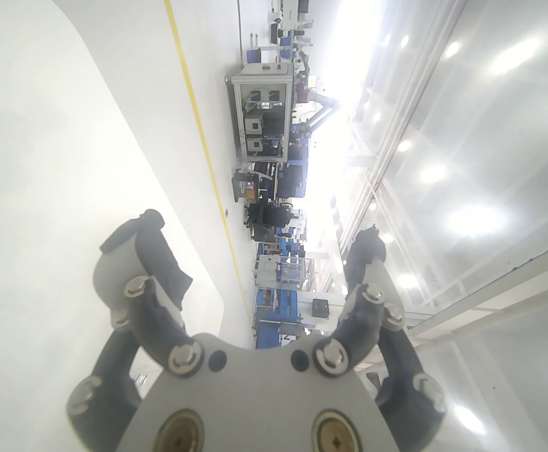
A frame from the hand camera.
[request] Give me the range from the camera to the grey metal-framed cabinet at x=261, y=116.
[reply] 9.7 ft
[request] Give me the range from the camera to the surface at x=242, y=274.
[reply] 14.1 ft
[request] Give me the range from the camera to the surface at x=230, y=51.
[reply] 8.8 ft
[request] Give me the range from the camera to the surface at x=82, y=199.
[reply] 0.8 ft
[request] Give me the range from the camera to the surface at x=36, y=417.
[reply] 0.7 ft
